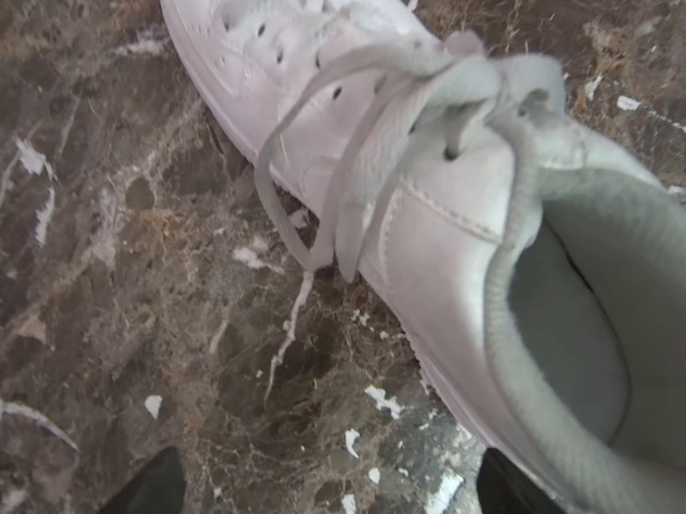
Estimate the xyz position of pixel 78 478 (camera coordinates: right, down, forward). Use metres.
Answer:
(-0.134, 0.105, 0.164)

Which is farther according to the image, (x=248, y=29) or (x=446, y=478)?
(x=446, y=478)

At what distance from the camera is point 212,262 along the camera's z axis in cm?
17.8

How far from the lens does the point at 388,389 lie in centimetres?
17.2

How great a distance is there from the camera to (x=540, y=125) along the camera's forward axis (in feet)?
0.272

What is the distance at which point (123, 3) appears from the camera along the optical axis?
0.195 meters

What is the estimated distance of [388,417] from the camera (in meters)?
0.171

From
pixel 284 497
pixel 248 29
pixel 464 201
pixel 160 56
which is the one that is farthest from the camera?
pixel 160 56

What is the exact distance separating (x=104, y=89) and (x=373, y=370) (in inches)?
8.02

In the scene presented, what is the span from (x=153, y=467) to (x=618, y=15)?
0.283m

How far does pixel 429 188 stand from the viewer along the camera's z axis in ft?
0.263

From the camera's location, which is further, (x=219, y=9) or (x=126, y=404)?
(x=126, y=404)

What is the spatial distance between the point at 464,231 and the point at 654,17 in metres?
0.218

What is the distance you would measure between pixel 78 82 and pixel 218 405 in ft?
0.599

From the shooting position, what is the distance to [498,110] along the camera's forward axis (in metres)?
0.082

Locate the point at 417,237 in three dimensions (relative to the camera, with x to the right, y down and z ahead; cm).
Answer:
(1.7, -0.4, 8.3)

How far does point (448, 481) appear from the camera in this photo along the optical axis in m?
0.168

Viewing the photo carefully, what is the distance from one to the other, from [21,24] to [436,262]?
10.40 inches

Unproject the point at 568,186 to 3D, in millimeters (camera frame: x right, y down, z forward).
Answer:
(54, -16, 86)

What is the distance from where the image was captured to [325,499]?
166mm

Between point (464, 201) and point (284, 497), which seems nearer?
point (464, 201)

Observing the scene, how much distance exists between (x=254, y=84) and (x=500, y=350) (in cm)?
12.5

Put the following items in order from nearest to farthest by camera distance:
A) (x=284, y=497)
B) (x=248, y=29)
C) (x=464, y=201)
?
1. (x=464, y=201)
2. (x=248, y=29)
3. (x=284, y=497)
